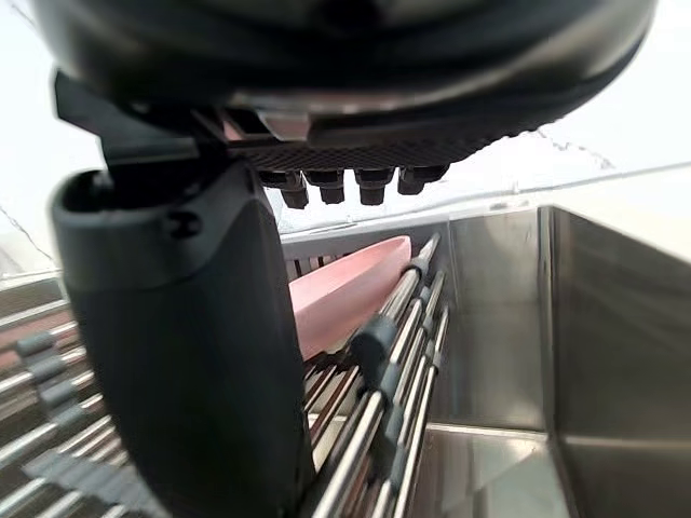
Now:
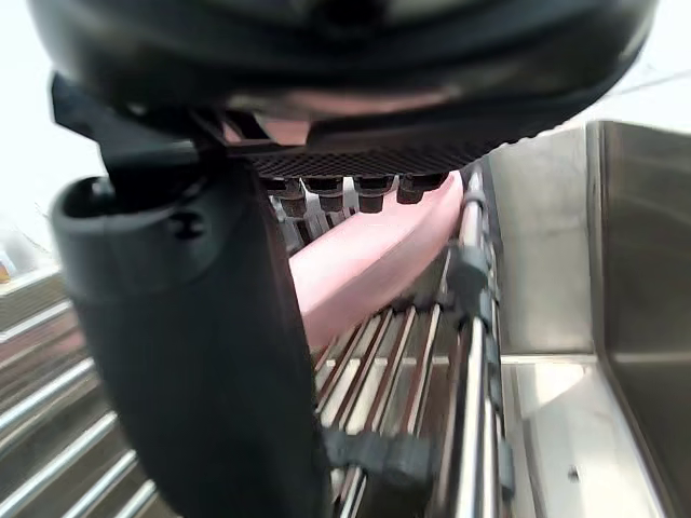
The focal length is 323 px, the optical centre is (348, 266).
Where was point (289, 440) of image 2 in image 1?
on the gripper
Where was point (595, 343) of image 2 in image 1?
[546, 422]
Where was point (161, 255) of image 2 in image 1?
on the gripper
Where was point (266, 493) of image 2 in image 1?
on the gripper
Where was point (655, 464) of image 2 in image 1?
out of view
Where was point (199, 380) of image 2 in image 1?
on the gripper
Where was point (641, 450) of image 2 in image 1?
out of view
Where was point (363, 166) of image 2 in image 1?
on the gripper
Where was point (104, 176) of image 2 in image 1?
on the gripper
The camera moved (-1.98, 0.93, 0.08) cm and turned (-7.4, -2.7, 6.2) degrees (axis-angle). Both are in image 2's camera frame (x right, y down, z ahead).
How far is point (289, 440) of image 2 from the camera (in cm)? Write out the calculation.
In image 1: it moves with the camera, so can't triangulate
Depth: about 6.1 cm
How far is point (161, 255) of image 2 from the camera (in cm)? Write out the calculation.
In image 1: it moves with the camera, so can't triangulate
Depth: about 4.3 cm
